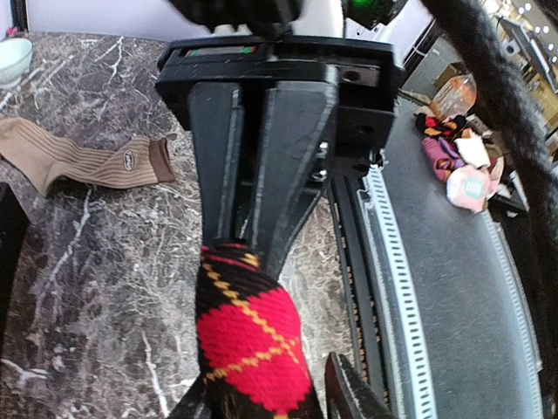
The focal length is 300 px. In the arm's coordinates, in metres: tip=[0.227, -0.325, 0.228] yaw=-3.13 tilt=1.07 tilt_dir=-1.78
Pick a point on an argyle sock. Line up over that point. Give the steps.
Argyle sock: at (255, 373)
Where the gripper would land: (279, 369)
Offset right in the image ≈ -0.015 m
Offset up in the image ≈ -0.003 m
Image right, in the arm's axes = (cos(yaw), sin(yaw)) = (cos(-3.13), sin(-3.13)) = (-1.000, -0.012)
Image up, in the arm's axes = (-sin(yaw), cos(yaw)) = (0.012, -1.000)
Move = offset right * image right + offset up * image up = -0.015 * (-1.000, -0.012) + (-0.003) * (0.012, -1.000) = (0.015, 0.003) m
Goal = tip + move = (0.227, -0.325) + (0.015, 0.003) = (0.242, -0.322) m
Length of the move = sqrt(0.015^2 + 0.003^2) = 0.015 m
Lined up already (within 0.02 m)? 0.015 < 0.02, so yes
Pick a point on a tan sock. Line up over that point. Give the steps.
Tan sock: at (45, 157)
Where the gripper would land: (279, 369)
Offset right in the image ≈ -0.244 m
Offset up in the image ≈ 0.232 m
Image right, in the arm's axes = (cos(yaw), sin(yaw)) = (cos(-3.13), sin(-3.13)) = (-1.000, -0.012)
Image up, in the arm's axes = (-sin(yaw), cos(yaw)) = (0.012, -1.000)
Move = offset right * image right + offset up * image up = -0.244 * (-1.000, -0.012) + 0.232 * (0.012, -1.000) = (0.247, -0.229) m
Goal = tip + move = (0.227, -0.325) + (0.247, -0.229) = (0.474, -0.554) m
Length of the move = sqrt(0.247^2 + (-0.229)^2) = 0.337 m
Lined up already (within 0.02 m)? 0.337 >= 0.02, so no
